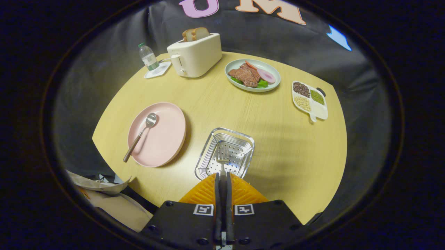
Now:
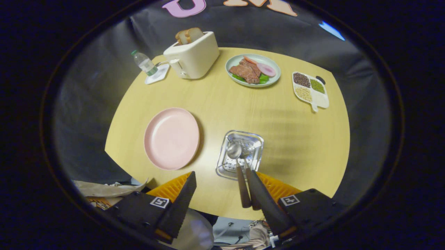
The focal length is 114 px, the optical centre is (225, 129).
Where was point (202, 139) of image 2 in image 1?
[188, 138]
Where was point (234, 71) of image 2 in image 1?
[233, 74]
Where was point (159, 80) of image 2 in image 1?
[158, 75]
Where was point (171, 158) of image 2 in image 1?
[152, 154]
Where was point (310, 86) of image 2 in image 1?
[309, 96]
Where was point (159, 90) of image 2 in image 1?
[156, 85]
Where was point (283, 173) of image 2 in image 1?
[273, 184]
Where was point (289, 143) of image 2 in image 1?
[282, 153]
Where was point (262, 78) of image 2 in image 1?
[260, 84]
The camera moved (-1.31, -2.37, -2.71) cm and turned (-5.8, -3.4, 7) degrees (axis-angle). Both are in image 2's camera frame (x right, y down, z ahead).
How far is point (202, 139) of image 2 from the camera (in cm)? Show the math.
Same point in image 1: (188, 138)
Lens distortion: small
Corrected for the turn = (188, 138) rotated by (5.8, 3.4, -7) degrees = (196, 130)
Disparity in y = 130 − 139 = -9 px, too small to triangulate
Depth ≈ 33.0 cm
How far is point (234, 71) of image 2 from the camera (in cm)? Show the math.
Same point in image 1: (233, 74)
Lens distortion: too large to triangulate
Depth ≈ 35.4 cm
